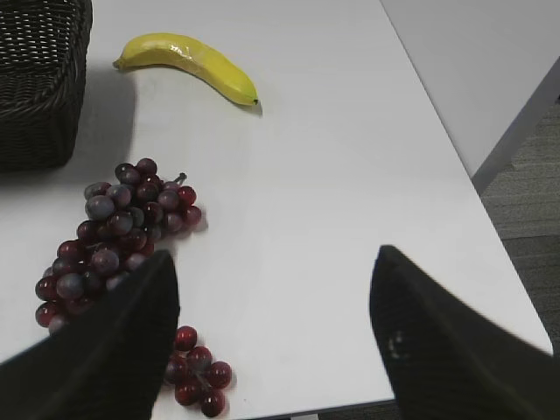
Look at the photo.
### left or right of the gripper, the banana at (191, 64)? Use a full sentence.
To line up with the banana at (191, 64), the gripper must shift left.

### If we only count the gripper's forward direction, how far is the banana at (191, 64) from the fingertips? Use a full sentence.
The gripper's remaining advance to be level with the banana at (191, 64) is 0.43 meters.

